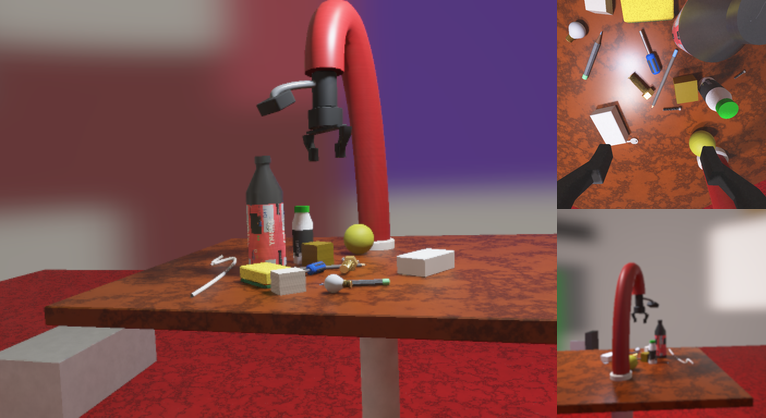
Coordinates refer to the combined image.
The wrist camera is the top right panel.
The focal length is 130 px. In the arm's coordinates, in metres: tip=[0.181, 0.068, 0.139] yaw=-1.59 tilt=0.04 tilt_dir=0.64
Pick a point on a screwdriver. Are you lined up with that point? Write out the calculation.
Screwdriver: pixel (650, 57)
Going straight down, the gripper lands at: (660, 83)
Offset right in the picture ~ -0.022 m
Offset up in the picture ~ 0.058 m
Picture right, in the arm's axes = (cos(yaw), sin(yaw)) = (cos(-1.59), sin(-1.59)) = (-0.019, -1.000)
Picture up, in the arm's axes = (-sin(yaw), cos(yaw)) = (1.000, -0.019)
Move = offset right * picture right + offset up * picture up = -0.022 * (-0.019, -1.000) + 0.058 * (1.000, -0.019) = (0.058, 0.021) m
Goal = tip + move = (0.181, 0.068) + (0.058, 0.021) = (0.239, 0.089) m
Distance to move = sqrt(0.058**2 + 0.021**2) = 0.062 m
Lined up (within 0.02 m)? 0.062 >= 0.02, so no
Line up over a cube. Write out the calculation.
Cube: pixel (685, 89)
Going straight down, the gripper lands at: (660, 83)
Offset right in the picture ~ 0.050 m
Offset up in the picture ~ 0.004 m
Picture right, in the arm's axes = (cos(yaw), sin(yaw)) = (cos(-1.59), sin(-1.59)) = (-0.019, -1.000)
Picture up, in the arm's axes = (-sin(yaw), cos(yaw)) = (1.000, -0.019)
Move = offset right * picture right + offset up * picture up = 0.050 * (-0.019, -1.000) + 0.004 * (1.000, -0.019) = (0.003, -0.050) m
Goal = tip + move = (0.181, 0.068) + (0.003, -0.050) = (0.184, 0.018) m
Distance to move = sqrt(0.003**2 + (-0.050)**2) = 0.050 m
Lined up to begin with (within 0.02 m)? 0.050 >= 0.02, so no
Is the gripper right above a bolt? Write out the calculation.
Bolt: pixel (641, 87)
Going straight down, the gripper lands at: (660, 83)
Offset right in the picture ~ -0.042 m
Offset up in the picture ~ -0.006 m
Picture right, in the arm's axes = (cos(yaw), sin(yaw)) = (cos(-1.59), sin(-1.59)) = (-0.019, -1.000)
Picture up, in the arm's axes = (-sin(yaw), cos(yaw)) = (1.000, -0.019)
Move = offset right * picture right + offset up * picture up = -0.042 * (-0.019, -1.000) + (-0.006) * (1.000, -0.019) = (-0.005, 0.042) m
Goal = tip + move = (0.181, 0.068) + (-0.005, 0.042) = (0.176, 0.110) m
Distance to move = sqrt((-0.005)**2 + 0.042**2) = 0.042 m
Lined up (within 0.02 m)? 0.042 >= 0.02, so no
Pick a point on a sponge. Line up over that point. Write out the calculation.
Sponge: pixel (647, 10)
Going straight down, the gripper lands at: (660, 83)
Offset right in the picture ~ -0.027 m
Offset up in the picture ~ 0.134 m
Picture right, in the arm's axes = (cos(yaw), sin(yaw)) = (cos(-1.59), sin(-1.59)) = (-0.019, -1.000)
Picture up, in the arm's axes = (-sin(yaw), cos(yaw)) = (1.000, -0.019)
Move = offset right * picture right + offset up * picture up = -0.027 * (-0.019, -1.000) + 0.134 * (1.000, -0.019) = (0.135, 0.024) m
Goal = tip + move = (0.181, 0.068) + (0.135, 0.024) = (0.316, 0.092) m
Distance to move = sqrt(0.135**2 + 0.024**2) = 0.137 m
Lined up to begin with (within 0.02 m)? 0.137 >= 0.02, so no
